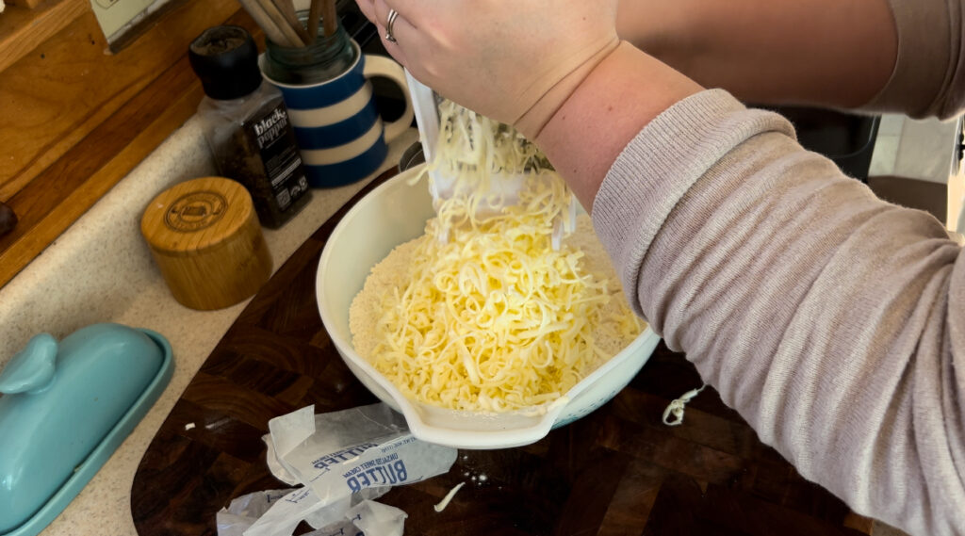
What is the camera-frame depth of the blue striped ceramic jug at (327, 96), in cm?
104.6
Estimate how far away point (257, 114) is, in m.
0.968
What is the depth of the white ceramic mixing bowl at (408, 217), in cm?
76.9
